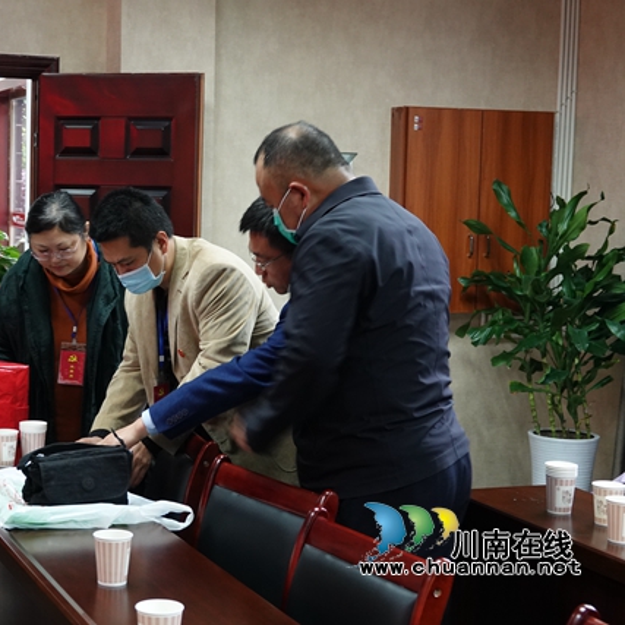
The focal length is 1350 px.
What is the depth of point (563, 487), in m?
3.154
